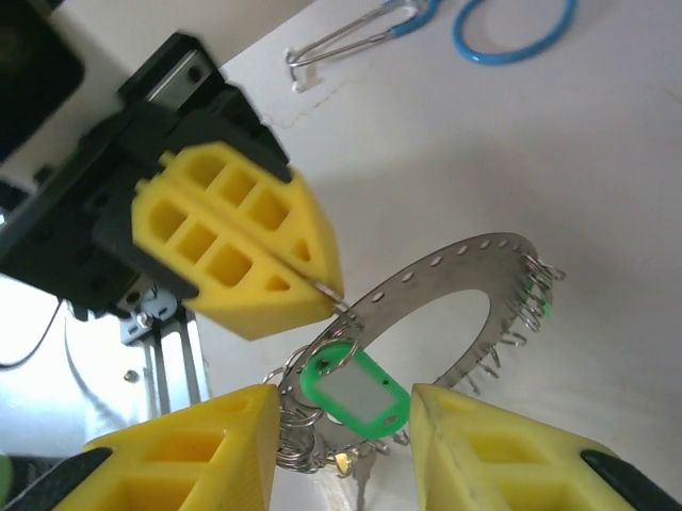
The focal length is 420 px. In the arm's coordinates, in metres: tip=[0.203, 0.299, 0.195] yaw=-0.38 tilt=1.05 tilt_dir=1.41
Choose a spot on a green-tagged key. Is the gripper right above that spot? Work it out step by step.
Green-tagged key: at (373, 399)
Where the gripper would land: (457, 468)
Error right in the picture: about -0.005 m
Error up in the picture: about 0.009 m
Picture right, in the arm's axes = (cos(yaw), sin(yaw)) = (cos(-0.38), sin(-0.38)) = (0.929, -0.371)
Picture up, in the arm's axes = (-sin(yaw), cos(yaw)) = (0.371, 0.929)
Move = error right * picture right + error up * picture up = -0.005 * (0.929, -0.371) + 0.009 * (0.371, 0.929) = (-0.001, 0.010) m
Target = tip + move = (0.203, 0.299) + (-0.001, 0.010) = (0.202, 0.309) m
Length of the move = sqrt((-0.001)^2 + 0.010^2) = 0.010 m
Lined up (within 0.02 m)? 0.010 < 0.02, so yes
